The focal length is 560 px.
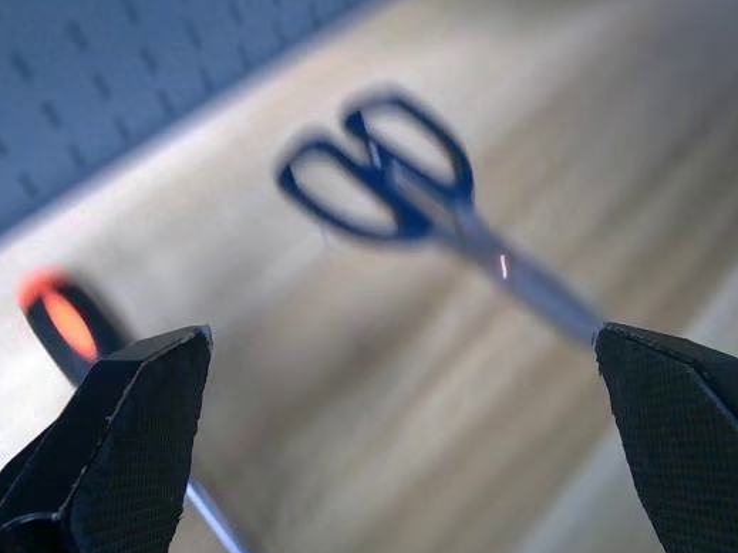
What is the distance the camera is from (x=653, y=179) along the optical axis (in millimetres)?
270

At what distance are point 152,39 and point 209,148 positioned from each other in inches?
2.11

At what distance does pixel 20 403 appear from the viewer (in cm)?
20.6

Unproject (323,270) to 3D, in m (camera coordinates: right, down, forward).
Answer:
(-0.020, -0.002, 0.241)

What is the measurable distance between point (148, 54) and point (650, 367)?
0.793 feet

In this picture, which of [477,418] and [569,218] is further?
[569,218]

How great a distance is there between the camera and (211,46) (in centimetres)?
26.8

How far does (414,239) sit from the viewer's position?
9.70 inches

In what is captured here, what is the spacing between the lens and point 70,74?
0.227 m

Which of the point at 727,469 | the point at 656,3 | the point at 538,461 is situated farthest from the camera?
the point at 656,3

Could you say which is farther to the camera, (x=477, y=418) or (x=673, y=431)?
(x=477, y=418)

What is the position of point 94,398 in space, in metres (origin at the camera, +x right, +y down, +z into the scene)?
(-0.035, 0.016, 0.069)

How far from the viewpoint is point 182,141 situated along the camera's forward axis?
27.5 centimetres

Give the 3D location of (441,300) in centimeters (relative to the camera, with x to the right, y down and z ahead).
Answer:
(3.0, 1.0, 23.4)

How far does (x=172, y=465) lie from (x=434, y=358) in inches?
5.90

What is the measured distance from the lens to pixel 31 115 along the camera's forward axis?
0.739 ft

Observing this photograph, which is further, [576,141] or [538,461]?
[576,141]

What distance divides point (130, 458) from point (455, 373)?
16.3 centimetres

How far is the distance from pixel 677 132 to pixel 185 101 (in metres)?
0.246

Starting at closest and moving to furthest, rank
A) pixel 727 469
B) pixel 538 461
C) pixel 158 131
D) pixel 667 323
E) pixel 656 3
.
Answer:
pixel 727 469 → pixel 538 461 → pixel 667 323 → pixel 158 131 → pixel 656 3

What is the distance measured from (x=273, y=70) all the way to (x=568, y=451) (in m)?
0.236

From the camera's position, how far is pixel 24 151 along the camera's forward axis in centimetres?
23.2

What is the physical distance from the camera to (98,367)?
7.6cm
